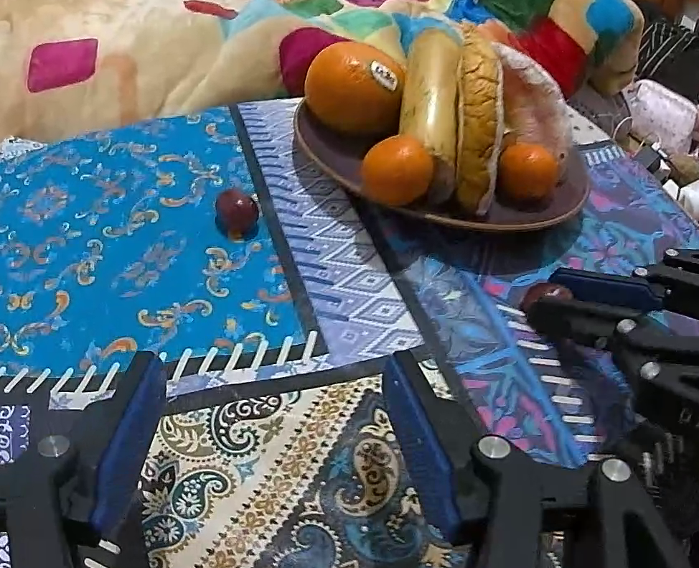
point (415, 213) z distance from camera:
20.2 cm
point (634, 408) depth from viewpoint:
12.8 cm
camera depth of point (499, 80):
19.5 cm
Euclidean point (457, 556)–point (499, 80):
20.4 cm
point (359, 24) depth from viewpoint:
54.5 cm
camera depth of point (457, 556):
12.1 cm
